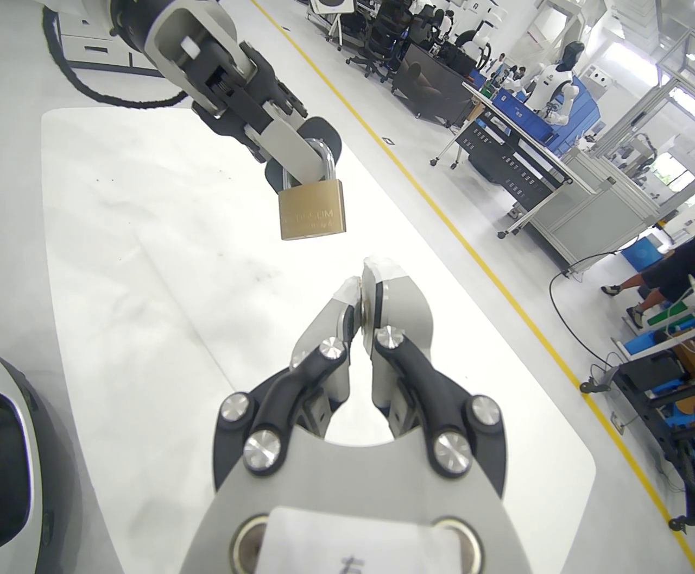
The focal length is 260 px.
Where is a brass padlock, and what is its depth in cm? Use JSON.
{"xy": [312, 210], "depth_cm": 18.7}
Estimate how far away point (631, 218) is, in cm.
214.9
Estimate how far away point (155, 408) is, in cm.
24.4
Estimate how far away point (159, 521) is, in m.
0.201
